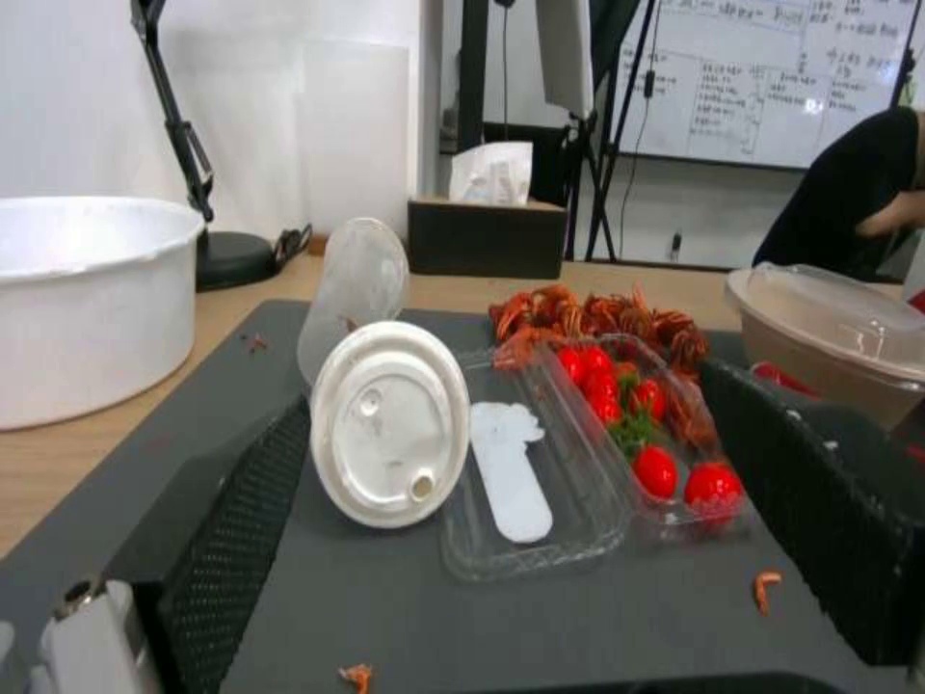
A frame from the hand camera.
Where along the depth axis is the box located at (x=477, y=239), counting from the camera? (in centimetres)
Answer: around 66.6cm
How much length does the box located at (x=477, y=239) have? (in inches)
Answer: around 8.8in
